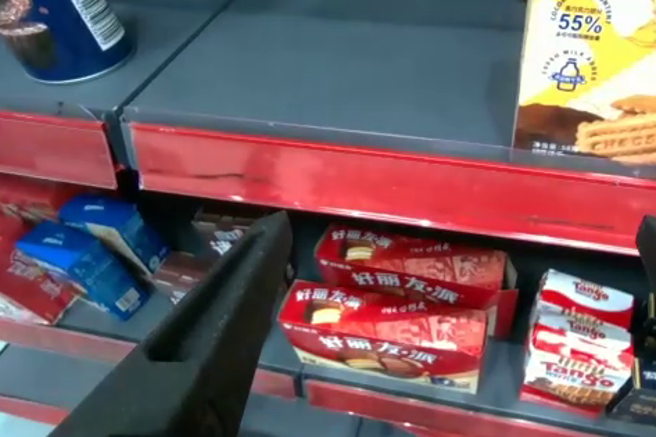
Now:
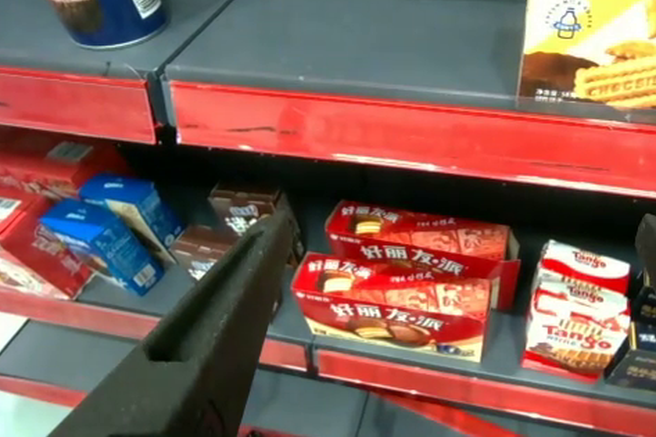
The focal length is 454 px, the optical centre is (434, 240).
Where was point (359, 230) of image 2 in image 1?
[350, 257]
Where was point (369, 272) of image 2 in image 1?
[359, 302]
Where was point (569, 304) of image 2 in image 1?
[569, 341]
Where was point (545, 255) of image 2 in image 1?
[545, 286]
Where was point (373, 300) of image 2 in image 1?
[363, 333]
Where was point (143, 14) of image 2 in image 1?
[103, 46]
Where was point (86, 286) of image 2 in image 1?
[67, 310]
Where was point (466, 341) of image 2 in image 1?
[461, 375]
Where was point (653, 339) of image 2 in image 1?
out of view
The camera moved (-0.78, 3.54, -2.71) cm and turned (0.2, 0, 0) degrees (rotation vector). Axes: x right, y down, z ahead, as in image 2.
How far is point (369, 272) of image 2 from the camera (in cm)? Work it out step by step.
Match in image 1: (359, 302)
Lens distortion: small
With the camera's turn undone = (359, 302) rotated by (-0.2, 0, 0) degrees = (359, 304)
Disparity in y = 304 - 272 = 32 px
Pixels from centre = 304 - 240 = 64 px
Depth = (focal length * move down - pixels from centre * move ahead) / disparity = (454 * 3.54 - 64 * (-2.71)) / 32 = (1607.16 - (-173.44)) / 32 = 1780.6 / 32 = 55.6 cm
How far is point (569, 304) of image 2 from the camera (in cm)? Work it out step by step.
Match in image 1: (569, 341)
Lens distortion: small
With the camera's turn undone = (569, 341) rotated by (-0.2, 0, 0) degrees = (569, 343)
Disparity in y = 343 - 304 = 39 px
Pixels from centre = 343 - 240 = 103 px
Depth = (focal length * move down - pixels from centre * move ahead) / disparity = (454 * 3.54 - 103 * (-2.71)) / 39 = (1607.16 - (-279.13)) / 39 = 1886.29 / 39 = 48.4 cm
